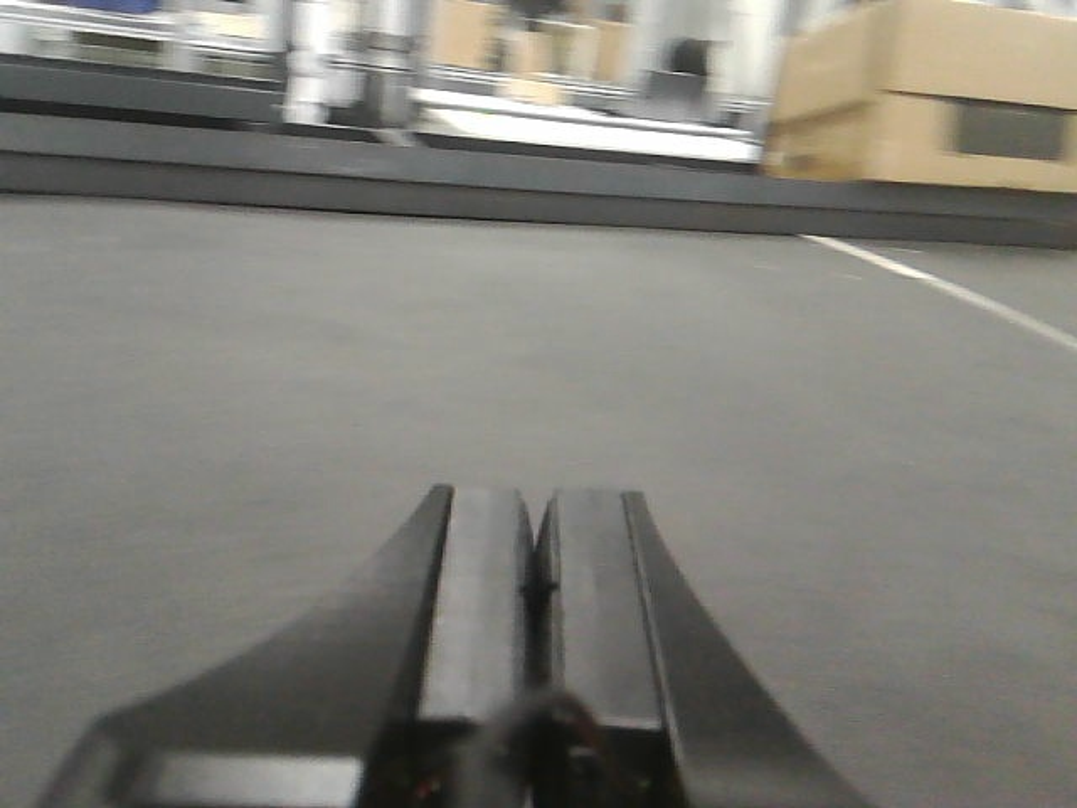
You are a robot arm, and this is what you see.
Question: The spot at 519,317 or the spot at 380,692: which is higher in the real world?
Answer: The spot at 380,692 is higher.

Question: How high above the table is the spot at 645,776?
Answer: It's 15.2 centimetres up.

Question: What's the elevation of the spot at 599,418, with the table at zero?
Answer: Its height is 0.0 centimetres.

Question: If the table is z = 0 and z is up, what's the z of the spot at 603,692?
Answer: Its height is 15.4 centimetres.

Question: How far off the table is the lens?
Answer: The camera is at 21.0 centimetres.

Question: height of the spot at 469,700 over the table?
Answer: It's 15.1 centimetres up.

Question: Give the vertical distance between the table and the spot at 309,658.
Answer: Its height is 15.3 centimetres.

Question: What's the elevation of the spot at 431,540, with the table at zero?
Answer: Its height is 14.9 centimetres.

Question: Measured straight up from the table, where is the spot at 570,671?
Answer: It's 15.3 centimetres up.

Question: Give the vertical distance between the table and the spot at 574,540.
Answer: Its height is 15.2 centimetres.

